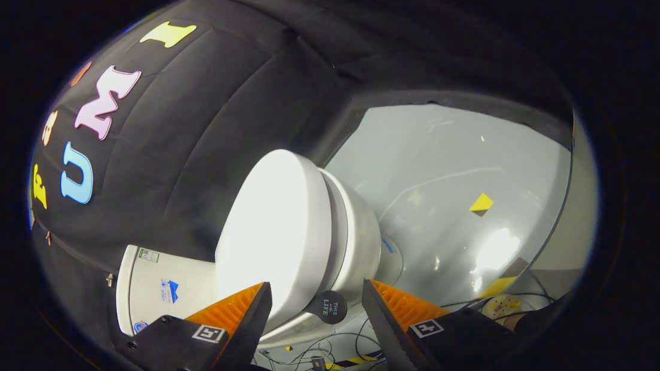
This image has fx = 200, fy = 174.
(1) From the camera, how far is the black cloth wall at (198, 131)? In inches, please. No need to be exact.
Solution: 23 inches.
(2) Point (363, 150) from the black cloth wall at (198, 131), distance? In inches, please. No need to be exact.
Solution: 25 inches.
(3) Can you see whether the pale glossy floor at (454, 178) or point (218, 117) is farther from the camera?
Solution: Point (218, 117).
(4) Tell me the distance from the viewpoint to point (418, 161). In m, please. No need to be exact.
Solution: 0.54 meters.
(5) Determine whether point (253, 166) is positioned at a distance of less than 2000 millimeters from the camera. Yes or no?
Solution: Yes.
